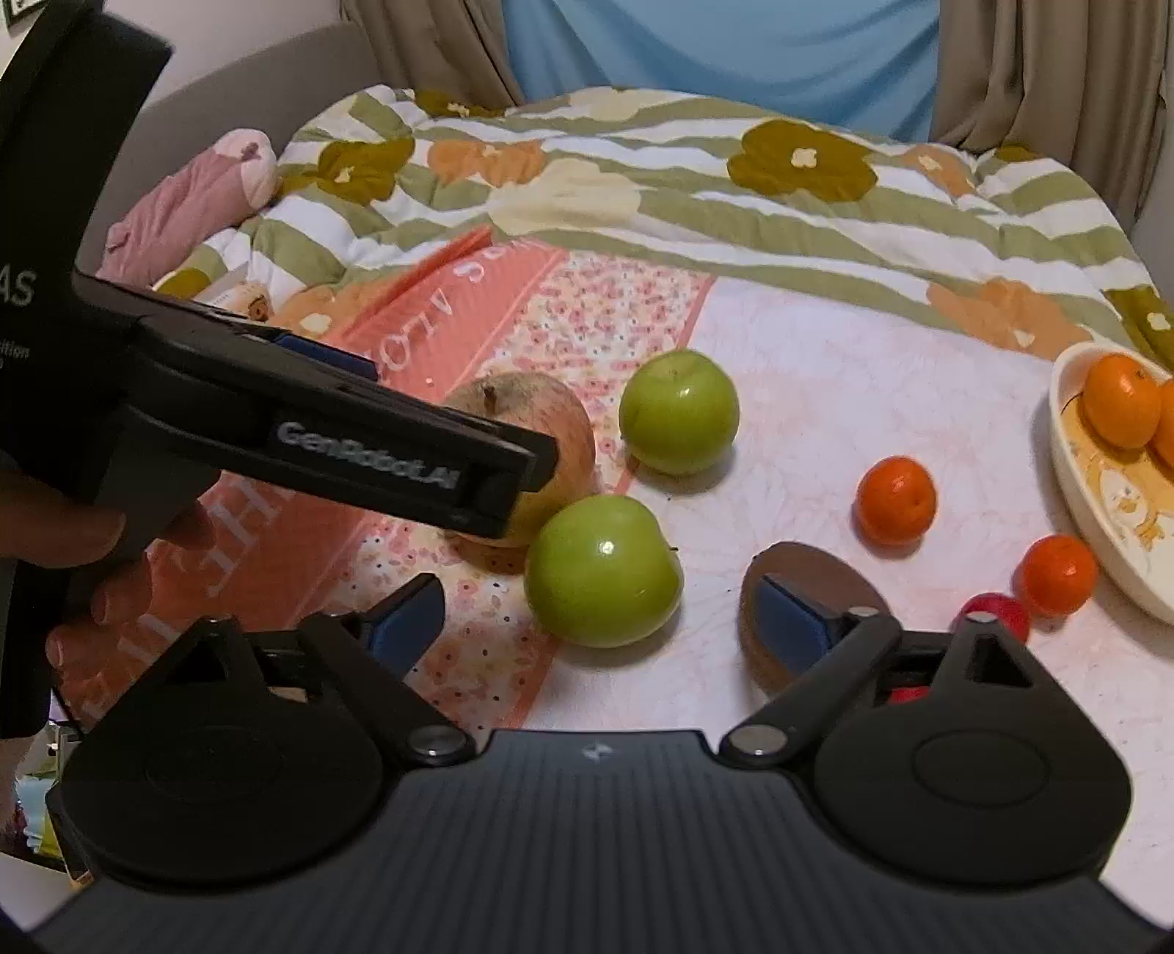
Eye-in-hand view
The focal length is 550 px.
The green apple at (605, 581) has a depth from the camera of 18 cm.
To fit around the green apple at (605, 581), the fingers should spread 5 cm.
